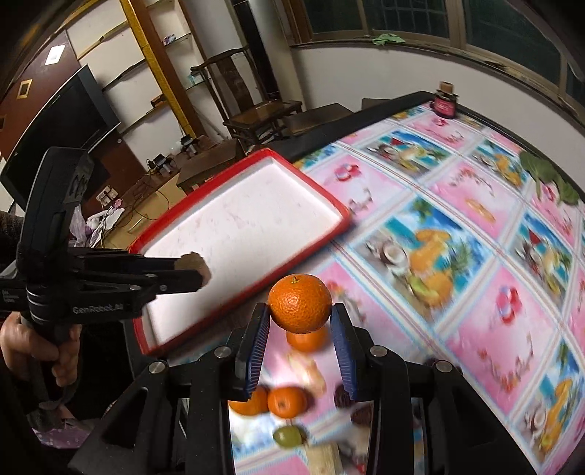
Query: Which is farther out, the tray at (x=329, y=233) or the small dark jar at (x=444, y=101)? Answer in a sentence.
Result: My answer is the small dark jar.
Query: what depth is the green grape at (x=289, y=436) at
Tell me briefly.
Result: Depth: 14.2cm.
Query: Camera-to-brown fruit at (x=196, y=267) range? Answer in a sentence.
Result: It's about 18.0cm away.
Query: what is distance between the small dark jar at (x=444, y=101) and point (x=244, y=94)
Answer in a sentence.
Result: It comes to 143.2cm.
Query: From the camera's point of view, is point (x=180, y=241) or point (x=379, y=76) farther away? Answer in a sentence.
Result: I think point (x=379, y=76).
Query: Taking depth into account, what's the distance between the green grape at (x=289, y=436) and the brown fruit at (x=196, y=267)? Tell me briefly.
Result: Roughly 16.9cm.
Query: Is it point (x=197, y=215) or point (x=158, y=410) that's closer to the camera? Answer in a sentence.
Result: It looks like point (x=158, y=410) is nearer.
